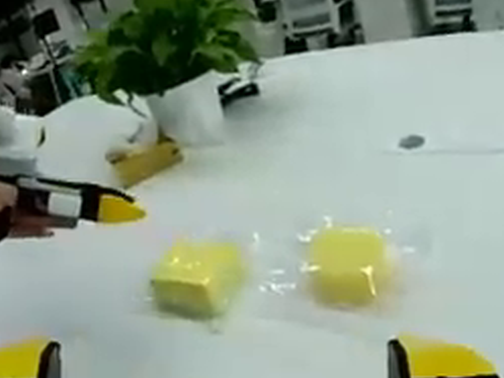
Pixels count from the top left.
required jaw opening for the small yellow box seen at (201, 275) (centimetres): 9.5
